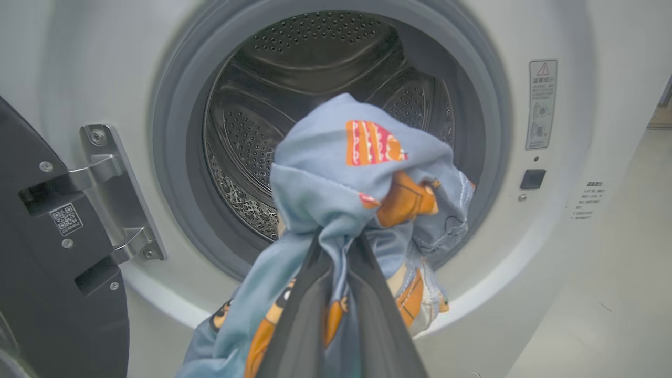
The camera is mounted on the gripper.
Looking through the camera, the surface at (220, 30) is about 6.2 inches away.
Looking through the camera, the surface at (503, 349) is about 12.8 inches away.
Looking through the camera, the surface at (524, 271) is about 10.2 inches away.
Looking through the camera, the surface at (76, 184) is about 6.6 inches away.
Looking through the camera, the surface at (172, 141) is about 7.5 inches away.
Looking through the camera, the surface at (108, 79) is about 6.4 inches away.
